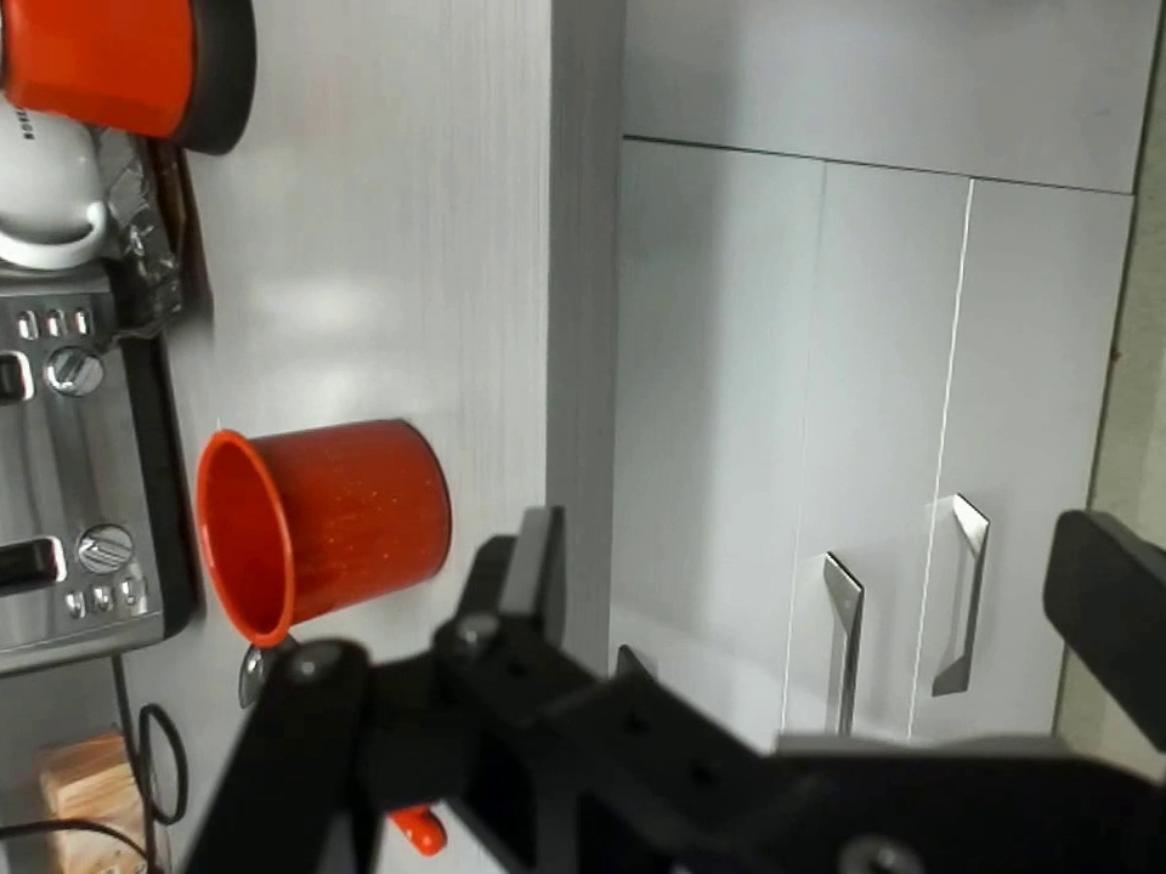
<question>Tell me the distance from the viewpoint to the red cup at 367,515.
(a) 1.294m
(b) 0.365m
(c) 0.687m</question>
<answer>b</answer>
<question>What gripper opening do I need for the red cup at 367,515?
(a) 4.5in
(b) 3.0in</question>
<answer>b</answer>
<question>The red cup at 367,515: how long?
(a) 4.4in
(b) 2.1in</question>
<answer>a</answer>
